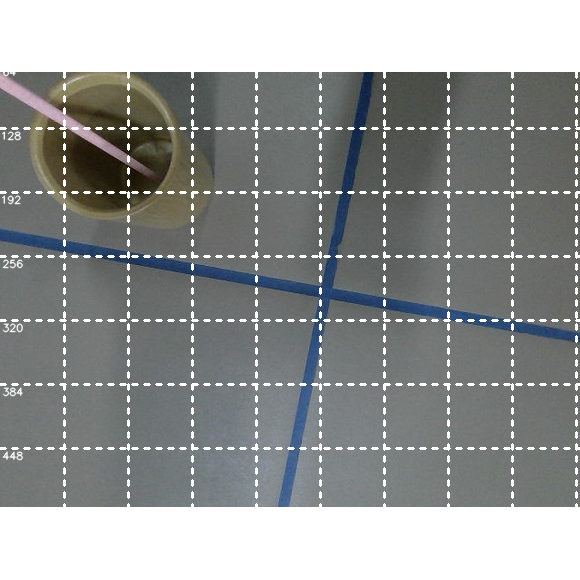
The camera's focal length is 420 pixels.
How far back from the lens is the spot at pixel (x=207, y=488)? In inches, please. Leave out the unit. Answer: 15.1
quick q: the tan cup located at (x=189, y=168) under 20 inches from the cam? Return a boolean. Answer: true
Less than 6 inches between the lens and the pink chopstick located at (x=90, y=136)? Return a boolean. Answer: false
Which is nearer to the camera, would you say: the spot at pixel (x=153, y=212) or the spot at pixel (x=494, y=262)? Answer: spot at pixel (x=153, y=212)
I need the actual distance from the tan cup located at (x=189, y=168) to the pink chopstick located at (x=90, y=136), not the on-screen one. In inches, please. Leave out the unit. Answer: 2.3
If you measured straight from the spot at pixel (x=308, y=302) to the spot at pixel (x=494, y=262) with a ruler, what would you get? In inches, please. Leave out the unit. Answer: 6.7
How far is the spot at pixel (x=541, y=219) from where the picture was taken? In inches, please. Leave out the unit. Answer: 14.7
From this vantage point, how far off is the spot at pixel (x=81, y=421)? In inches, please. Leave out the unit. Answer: 14.8
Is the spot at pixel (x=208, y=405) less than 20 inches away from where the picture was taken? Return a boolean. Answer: true
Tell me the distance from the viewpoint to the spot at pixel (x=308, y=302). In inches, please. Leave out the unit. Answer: 14.7
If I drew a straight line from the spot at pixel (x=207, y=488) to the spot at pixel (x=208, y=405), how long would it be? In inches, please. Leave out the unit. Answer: 3.1
